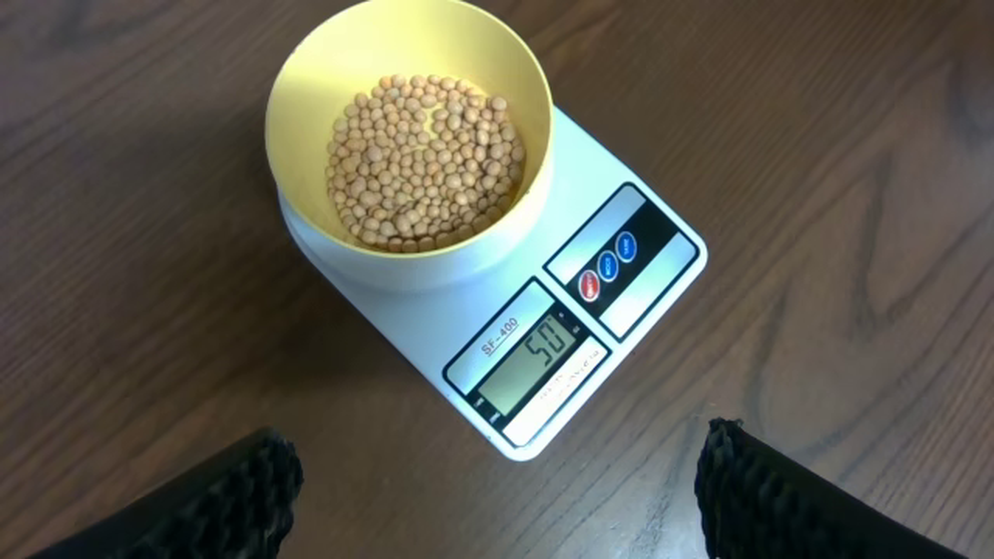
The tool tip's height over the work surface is 171 mm.
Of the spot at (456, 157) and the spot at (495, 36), the spot at (495, 36) is higher.
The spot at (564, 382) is 16 mm above the work surface.
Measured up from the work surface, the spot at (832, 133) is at 0 mm.
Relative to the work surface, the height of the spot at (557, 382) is 16 mm.
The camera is 271 mm above the work surface.
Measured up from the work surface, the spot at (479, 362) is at 21 mm.
